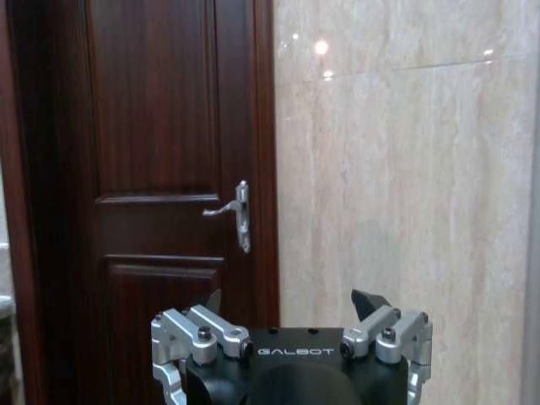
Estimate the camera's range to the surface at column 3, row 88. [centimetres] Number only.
72.8

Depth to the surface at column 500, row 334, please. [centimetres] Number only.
54.1

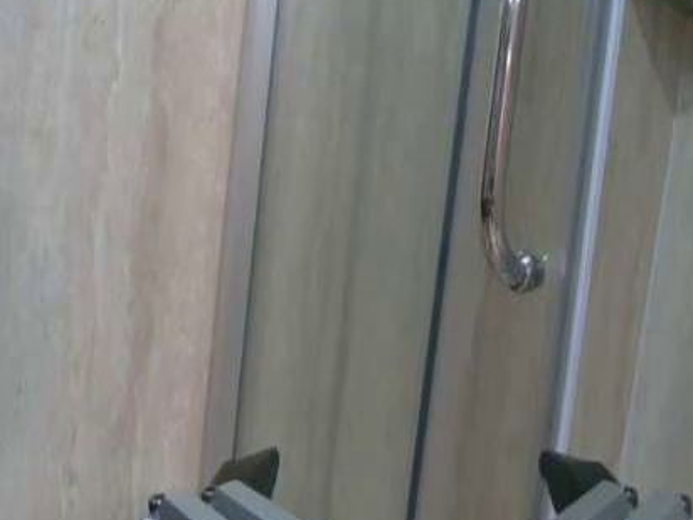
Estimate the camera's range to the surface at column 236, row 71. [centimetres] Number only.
63.8

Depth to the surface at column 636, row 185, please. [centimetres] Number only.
99.6

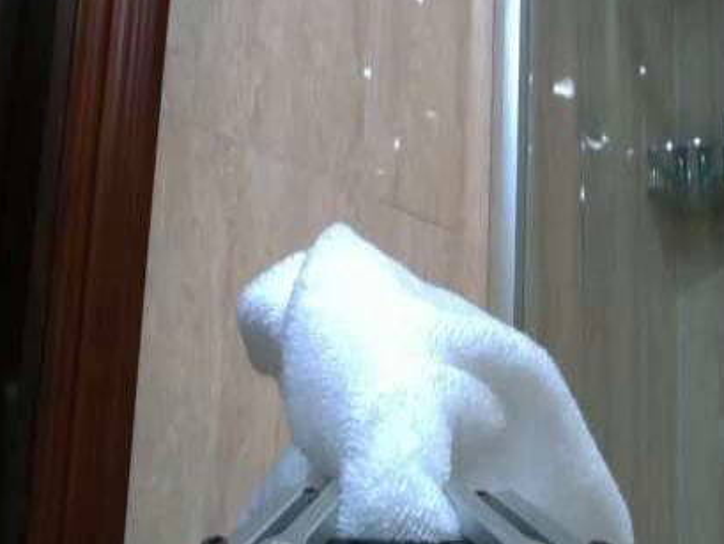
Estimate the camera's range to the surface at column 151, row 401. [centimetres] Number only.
44.2

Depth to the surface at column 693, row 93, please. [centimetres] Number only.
66.3

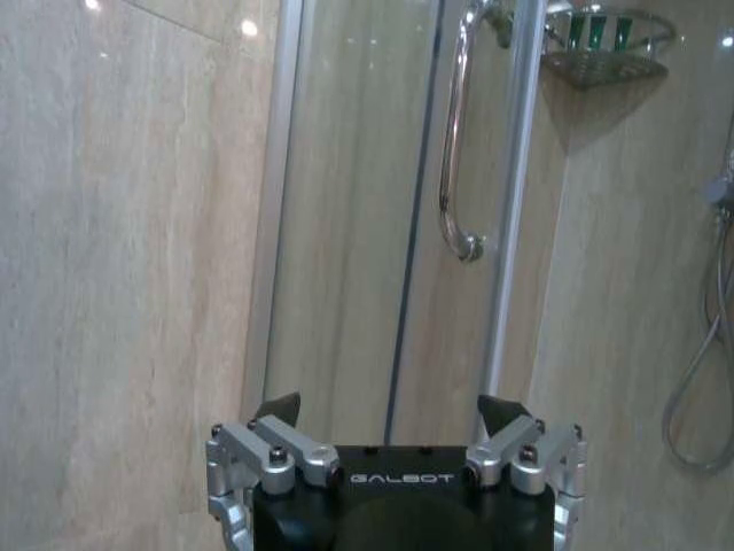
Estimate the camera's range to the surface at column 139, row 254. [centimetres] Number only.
53.9

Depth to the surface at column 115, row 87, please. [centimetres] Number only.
50.1

